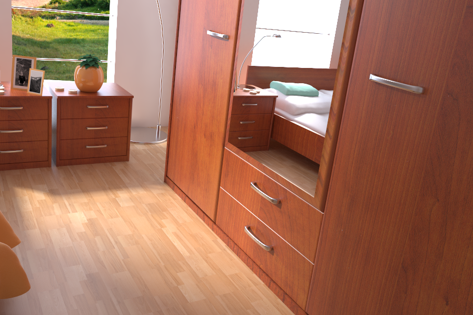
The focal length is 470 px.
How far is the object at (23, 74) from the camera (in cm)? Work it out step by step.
Edge pixels: (24, 56), (24, 89)
Actual span ≈ 19.0 cm
Apparent span = 89 - 56 = 33 px
Distance = focal length · actual span / apparent span = 470 · 19.0 / 33 = 270.6 cm
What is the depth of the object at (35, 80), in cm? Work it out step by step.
Edge pixels: (37, 69), (34, 94)
Actual span ≈ 13.7 cm
Apparent span = √((37 - 34)² + (94 - 69)²) = 25 px
Distance = focal length · actual span / apparent span = 470 · 13.7 / 25 = 257.6 cm
